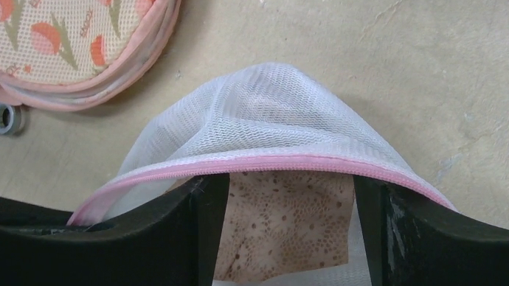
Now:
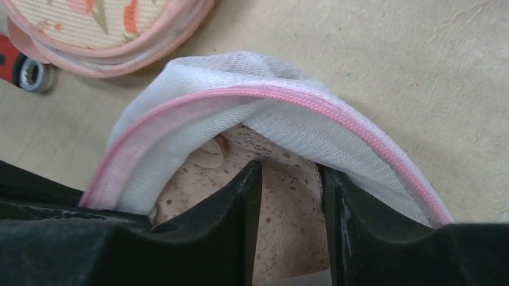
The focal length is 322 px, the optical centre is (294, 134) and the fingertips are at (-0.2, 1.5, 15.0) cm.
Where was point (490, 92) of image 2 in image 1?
[413, 75]
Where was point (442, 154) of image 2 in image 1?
[385, 130]
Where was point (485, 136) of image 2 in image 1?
[414, 111]
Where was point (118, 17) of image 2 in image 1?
[85, 53]
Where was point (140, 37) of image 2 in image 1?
[109, 69]
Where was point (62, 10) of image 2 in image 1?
[29, 53]
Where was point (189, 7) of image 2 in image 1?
[151, 36]
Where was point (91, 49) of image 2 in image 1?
[62, 85]
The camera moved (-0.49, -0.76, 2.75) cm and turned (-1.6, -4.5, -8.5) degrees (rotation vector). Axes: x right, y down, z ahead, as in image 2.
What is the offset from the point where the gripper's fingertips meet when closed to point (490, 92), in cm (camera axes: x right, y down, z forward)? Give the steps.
Same point in image 1: (413, 75)
Lens distortion: small
Without the rotation = (413, 75) rotated by (1.6, 4.5, 8.5) degrees = (452, 84)
Shift in x = 452 − 490 = -38 px
Pixels from centre = 452 − 294 = 158 px
Depth = (focal length × move right − pixels from centre × move ahead) ÷ shift = (322 × (-0.49) − 158 × 2.75) ÷ (-38) = (-157.78 − 434.5) ÷ (-38) = -592.28 ÷ (-38) = 15.6 cm
Right of the camera = (x − centre x) × depth ÷ focal length = (490 − 294) × 15.6 ÷ 322 = 9.5 cm
Down from the camera = (y − centre y) × depth ÷ focal length = (92 − 134) × 15.6 ÷ 322 = -2.0 cm
From the fingertips = (right, down, depth) − fingertips = (9.5, -2.0, 15.6) − (-0.2, 1.5, 15.0) = (9.7, -3.5, 0.6) cm
If I closed now, would that point be between the fingertips? no
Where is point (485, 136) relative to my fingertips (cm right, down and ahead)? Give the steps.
Same point in image 1: (414, 111)
Lens distortion: small
Without the rotation = (414, 111) rotated by (1.6, 4.5, 8.5) degrees = (447, 122)
Shift in x = 447 − 485 = -38 px
Pixels from centre = 447 − 294 = 153 px
Depth = (focal length × move right − pixels from centre × move ahead) ÷ shift = (322 × (-0.49) − 153 × 2.75) ÷ (-38) = (-157.78 − 420.75) ÷ (-38) = -578.53 ÷ (-38) = 15.2 cm
Right of the camera = (x − centre x) × depth ÷ focal length = (485 − 294) × 15.2 ÷ 322 = 9.0 cm
Down from the camera = (y − centre y) × depth ÷ focal length = (136 − 134) × 15.2 ÷ 322 = 0.1 cm
From the fingertips = (right, down, depth) − fingertips = (9.0, 0.1, 15.2) − (-0.2, 1.5, 15.0) = (9.2, -1.4, 0.2) cm
If I closed now, would that point be between the fingertips? no
